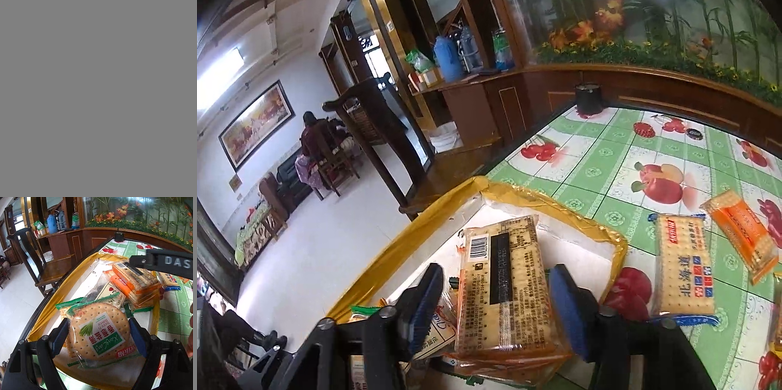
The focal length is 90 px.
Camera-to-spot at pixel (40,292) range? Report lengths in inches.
49.9 inches
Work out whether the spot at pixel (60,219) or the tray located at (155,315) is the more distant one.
the spot at pixel (60,219)
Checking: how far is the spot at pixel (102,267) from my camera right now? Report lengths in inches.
10.9 inches
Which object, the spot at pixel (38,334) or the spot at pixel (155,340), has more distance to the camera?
the spot at pixel (38,334)
